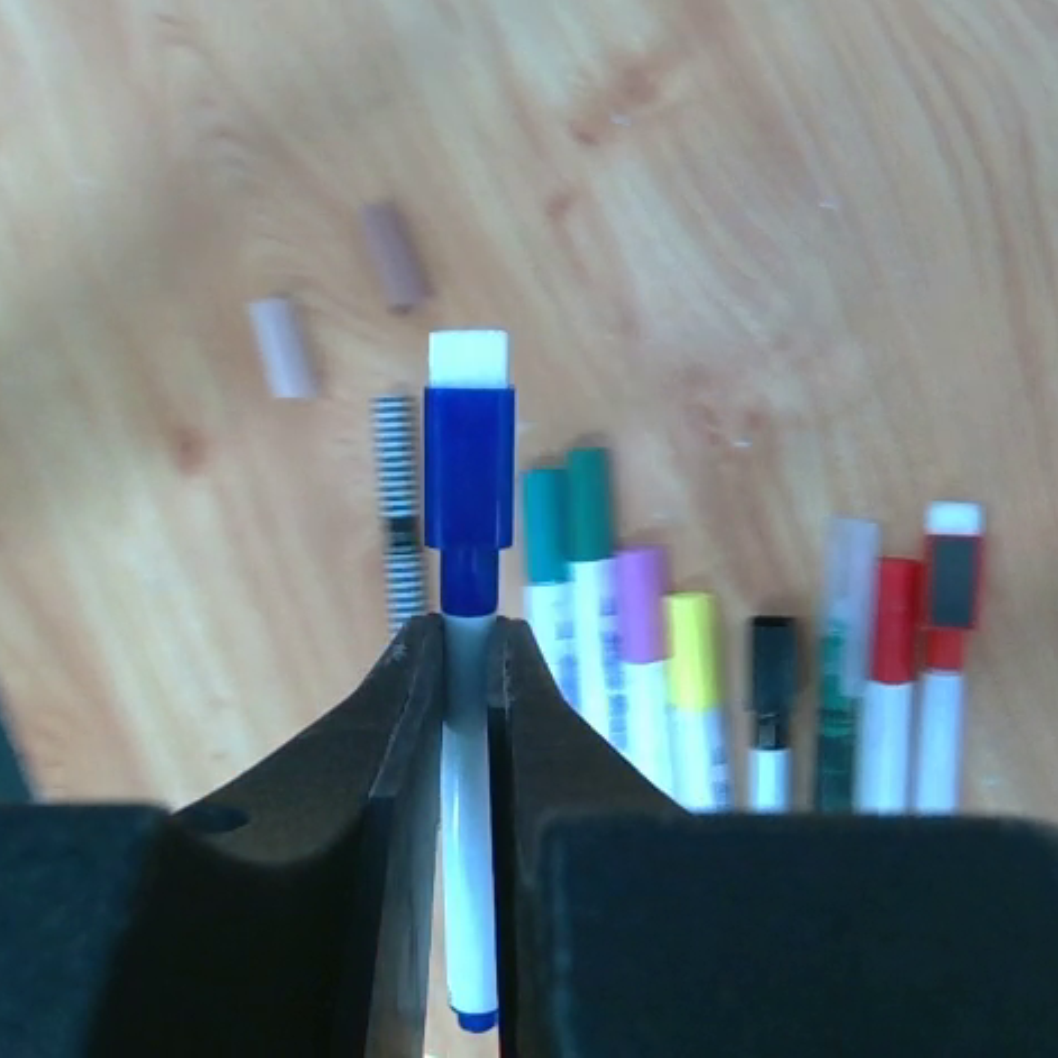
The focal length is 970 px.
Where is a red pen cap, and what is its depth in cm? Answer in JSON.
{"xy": [899, 573], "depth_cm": 23.3}
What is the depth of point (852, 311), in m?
0.241
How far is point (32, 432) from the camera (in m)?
0.330
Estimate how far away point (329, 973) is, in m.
0.055
